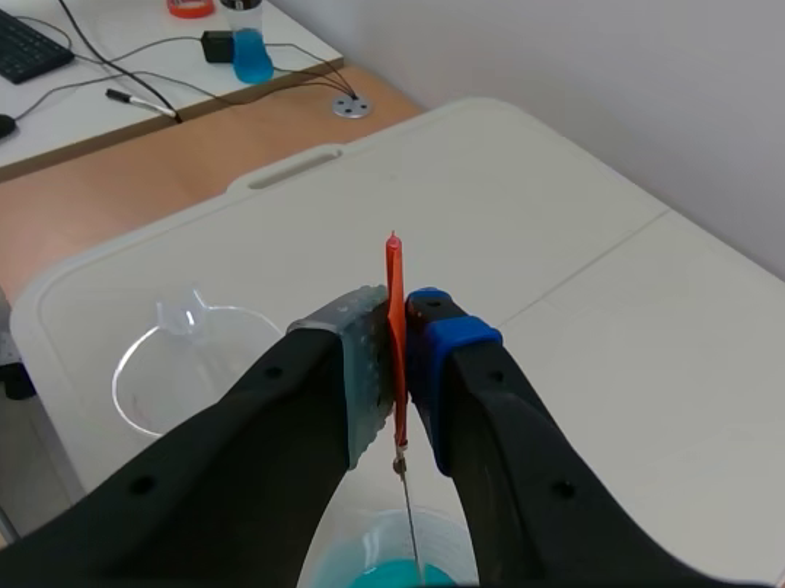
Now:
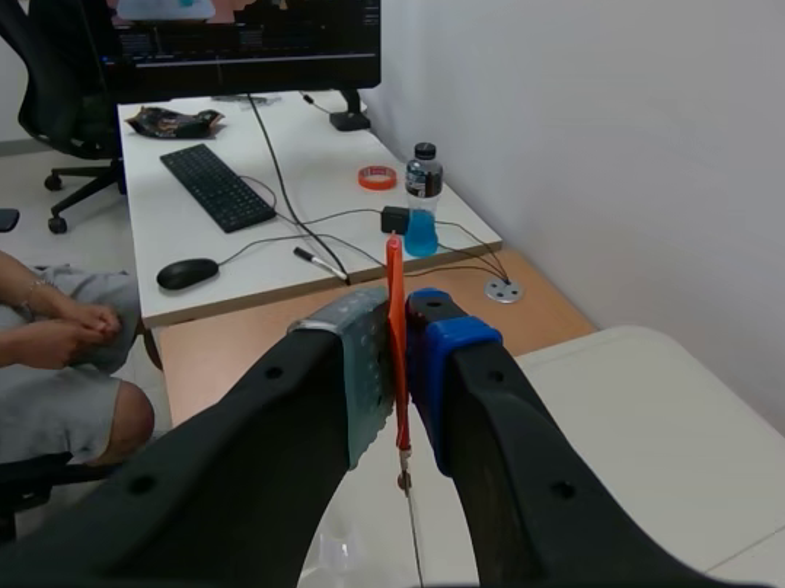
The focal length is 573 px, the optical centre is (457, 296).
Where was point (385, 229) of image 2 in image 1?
[210, 59]
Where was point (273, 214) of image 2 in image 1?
[70, 56]
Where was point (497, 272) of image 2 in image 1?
[341, 88]
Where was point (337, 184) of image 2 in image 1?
[142, 14]
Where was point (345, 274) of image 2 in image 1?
[173, 111]
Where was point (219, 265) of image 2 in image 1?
[15, 120]
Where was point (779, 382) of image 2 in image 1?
[619, 137]
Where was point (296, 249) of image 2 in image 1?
[108, 91]
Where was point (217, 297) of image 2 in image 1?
[21, 155]
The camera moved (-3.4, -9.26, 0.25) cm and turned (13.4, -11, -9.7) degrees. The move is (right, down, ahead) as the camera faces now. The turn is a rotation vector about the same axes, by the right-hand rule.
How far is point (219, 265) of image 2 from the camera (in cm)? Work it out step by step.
Match in image 1: (15, 120)
Lens distortion: too large to triangulate
Depth by eye ≈ 106.0 cm
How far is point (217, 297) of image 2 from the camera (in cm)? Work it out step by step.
Match in image 1: (21, 155)
Lens distortion: too large to triangulate
Depth by eye ≈ 98.7 cm
